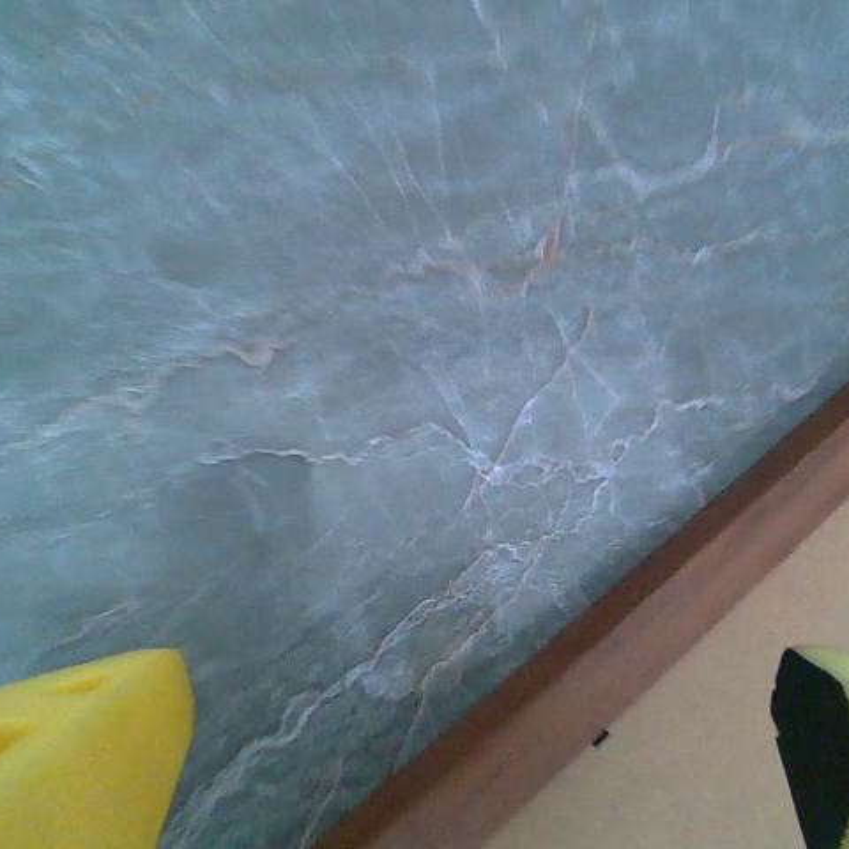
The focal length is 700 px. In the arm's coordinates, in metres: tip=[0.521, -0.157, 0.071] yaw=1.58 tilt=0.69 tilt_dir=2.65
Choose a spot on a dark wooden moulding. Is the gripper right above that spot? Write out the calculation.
Dark wooden moulding: at (464, 787)
Where the gripper would land: (394, 632)
Offset right in the image ≈ 0.011 m
Offset up in the image ≈ -0.026 m
Image right, in the arm's axes = (cos(yaw), sin(yaw)) = (cos(1.58), sin(1.58)) = (-0.009, 1.000)
Image up, in the arm's axes = (-sin(yaw), cos(yaw)) = (-1.000, -0.009)
Move = offset right × image right + offset up × image up = 0.011 × (-0.009, 1.000) + (-0.026) × (-1.000, -0.009) = (0.026, 0.011) m
Goal = tip + move = (0.521, -0.157) + (0.026, 0.011) = (0.547, -0.146) m
Length of the move = √(0.026² + 0.011²) = 0.028 m
Lined up (within 0.02 m)? 0.028 ≥ 0.02, so no
